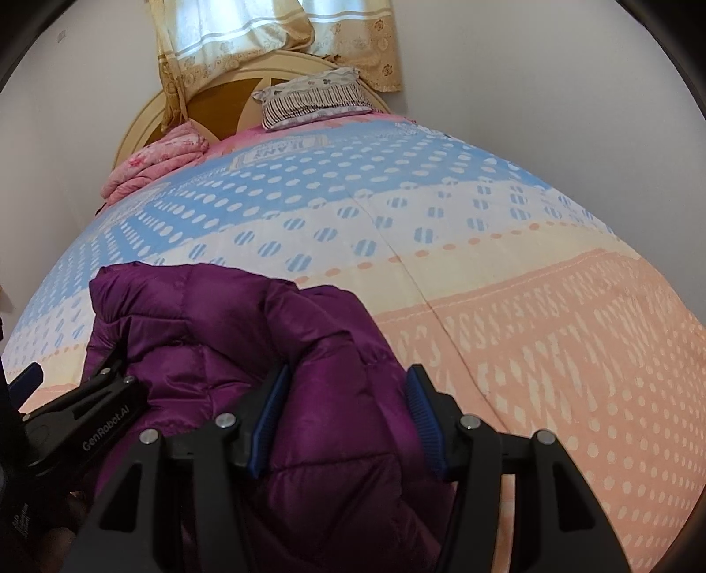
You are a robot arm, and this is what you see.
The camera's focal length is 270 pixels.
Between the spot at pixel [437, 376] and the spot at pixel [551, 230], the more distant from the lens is the spot at pixel [551, 230].
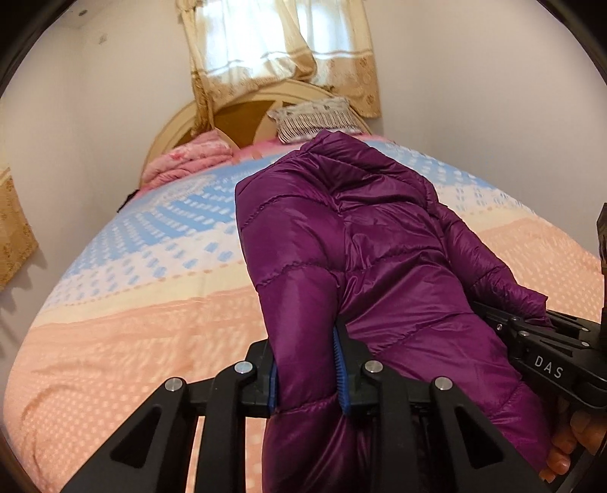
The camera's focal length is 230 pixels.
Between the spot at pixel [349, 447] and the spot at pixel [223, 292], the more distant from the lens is the spot at pixel [223, 292].
